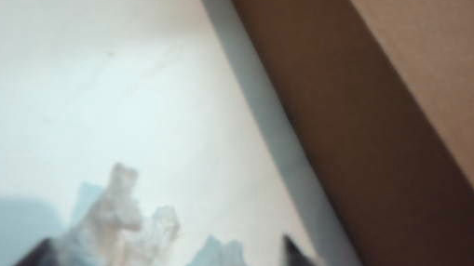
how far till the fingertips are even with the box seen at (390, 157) Ignoring sideways offset, the box seen at (390, 157) is ahead of the fingertips along the gripper's pointing direction by 26 mm.
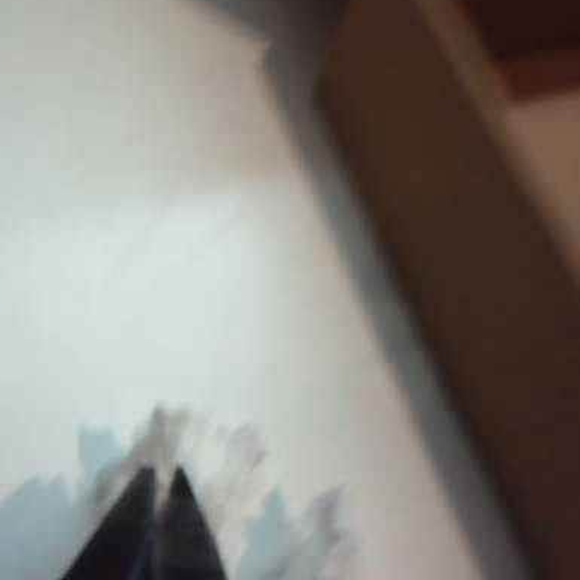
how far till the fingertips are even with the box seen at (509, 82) Ignoring sideways offset, the box seen at (509, 82) is ahead of the fingertips along the gripper's pointing direction by 168 mm.
